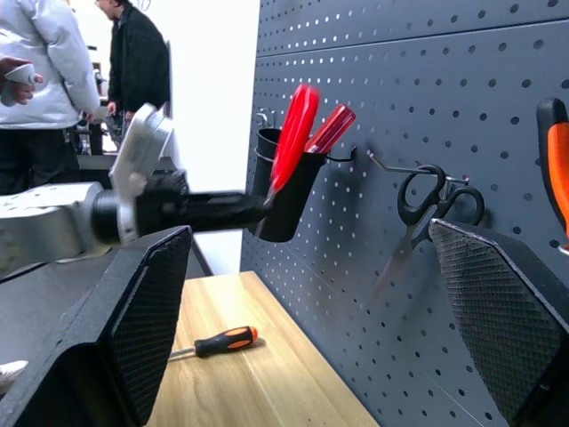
Judge whether pixel column 372, row 188 lies more than 200 mm away from the camera.
[A] Yes
[B] No
A
Let me know the depth of pixel column 20, row 253.
[A] 97 mm
[B] 162 mm
[C] 272 mm
C
What's the difference between how far pixel column 338, row 109 is and how far pixel column 452, row 302 is from the camera?
[A] 252 mm
[B] 414 mm
A
If I'm looking through this camera, how far away is pixel column 460, row 247?
[A] 90 mm
[B] 164 mm
A
